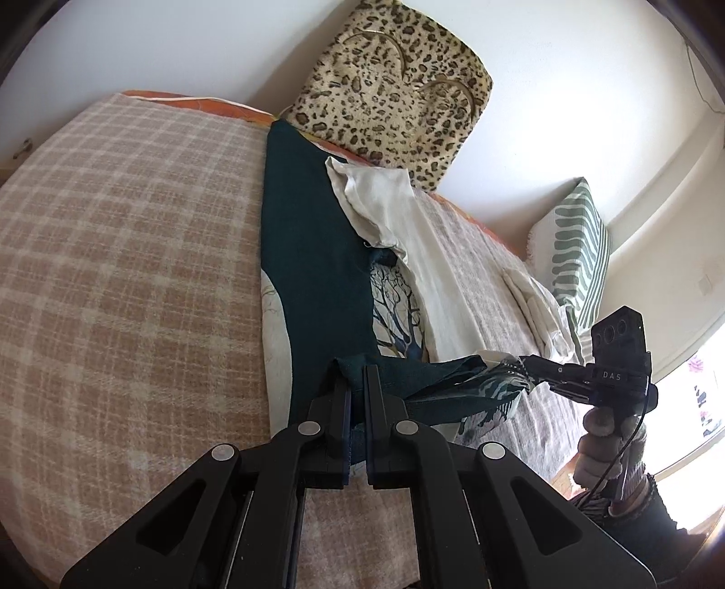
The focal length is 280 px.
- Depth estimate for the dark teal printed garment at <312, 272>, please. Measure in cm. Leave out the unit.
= 23.5
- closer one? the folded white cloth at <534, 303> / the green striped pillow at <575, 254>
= folded white cloth
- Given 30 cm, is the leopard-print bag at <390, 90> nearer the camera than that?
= No.
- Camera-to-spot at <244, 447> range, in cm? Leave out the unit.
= 13.4
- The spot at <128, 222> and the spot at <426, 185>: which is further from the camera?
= spot at <426, 185>
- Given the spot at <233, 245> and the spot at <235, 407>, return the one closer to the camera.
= spot at <235, 407>
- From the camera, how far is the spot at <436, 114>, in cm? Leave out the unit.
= 47.5
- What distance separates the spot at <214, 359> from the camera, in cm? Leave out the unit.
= 15.5
